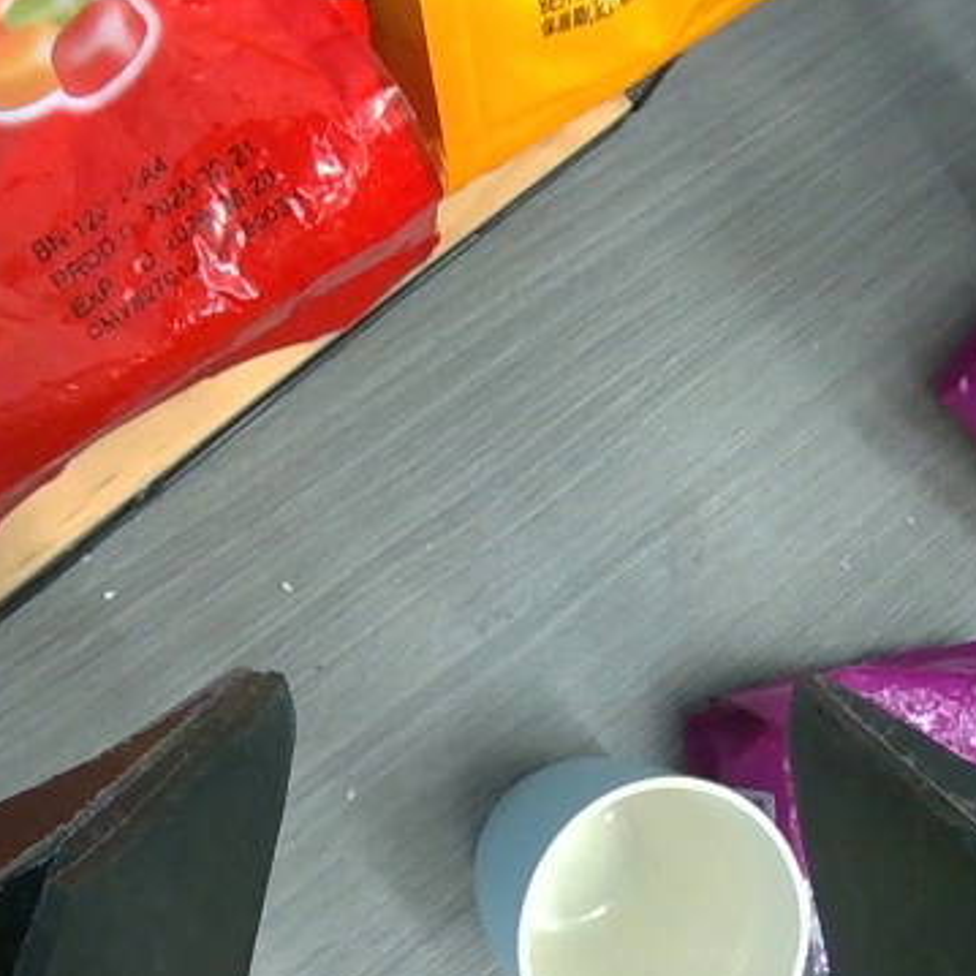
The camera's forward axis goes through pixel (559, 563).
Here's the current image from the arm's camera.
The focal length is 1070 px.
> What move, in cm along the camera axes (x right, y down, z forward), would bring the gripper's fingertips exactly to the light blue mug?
3.2, 9.9, 21.0
